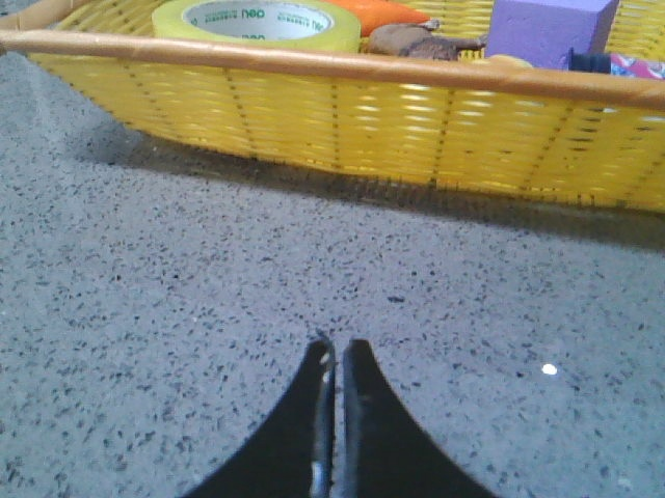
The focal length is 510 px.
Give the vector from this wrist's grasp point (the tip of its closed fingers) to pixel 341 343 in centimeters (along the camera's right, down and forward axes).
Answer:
(0.1, 0.5, 5.9)

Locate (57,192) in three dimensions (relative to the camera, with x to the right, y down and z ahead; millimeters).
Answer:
(-131, -21, 241)

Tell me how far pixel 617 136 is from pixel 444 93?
67 millimetres

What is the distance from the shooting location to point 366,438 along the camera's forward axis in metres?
0.076

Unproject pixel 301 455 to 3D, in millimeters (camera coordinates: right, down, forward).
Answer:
(-5, 30, 71)

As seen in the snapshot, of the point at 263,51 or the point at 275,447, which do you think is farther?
the point at 263,51

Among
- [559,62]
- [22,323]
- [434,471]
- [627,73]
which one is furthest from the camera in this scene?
[559,62]

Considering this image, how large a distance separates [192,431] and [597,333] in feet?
0.467

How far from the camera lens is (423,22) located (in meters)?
0.385

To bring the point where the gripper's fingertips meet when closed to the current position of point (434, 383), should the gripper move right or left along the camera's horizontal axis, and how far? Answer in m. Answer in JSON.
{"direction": "right", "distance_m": 0.031}

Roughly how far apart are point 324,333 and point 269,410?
0.035 metres

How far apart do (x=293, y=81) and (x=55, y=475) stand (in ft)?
0.502

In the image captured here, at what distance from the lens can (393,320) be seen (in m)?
0.185

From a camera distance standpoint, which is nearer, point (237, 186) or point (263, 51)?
point (263, 51)

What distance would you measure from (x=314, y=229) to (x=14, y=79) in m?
0.258

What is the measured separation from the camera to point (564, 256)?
0.717ft

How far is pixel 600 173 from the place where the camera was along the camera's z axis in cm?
21.4

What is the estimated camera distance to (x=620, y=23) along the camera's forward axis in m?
0.398

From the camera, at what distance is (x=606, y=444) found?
0.494 ft

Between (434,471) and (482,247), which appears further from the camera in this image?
(482,247)

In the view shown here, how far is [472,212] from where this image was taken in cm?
24.2

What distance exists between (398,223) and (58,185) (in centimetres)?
16.3

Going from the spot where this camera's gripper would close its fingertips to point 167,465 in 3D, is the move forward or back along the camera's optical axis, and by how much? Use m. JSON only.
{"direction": "forward", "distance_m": 0.023}

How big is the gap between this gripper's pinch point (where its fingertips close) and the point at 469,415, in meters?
0.060

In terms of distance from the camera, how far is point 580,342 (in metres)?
0.181

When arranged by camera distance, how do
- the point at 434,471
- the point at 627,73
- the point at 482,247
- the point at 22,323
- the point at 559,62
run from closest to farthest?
the point at 434,471 → the point at 22,323 → the point at 482,247 → the point at 627,73 → the point at 559,62

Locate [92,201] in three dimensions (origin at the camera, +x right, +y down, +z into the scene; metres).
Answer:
(-0.112, -0.017, 0.236)
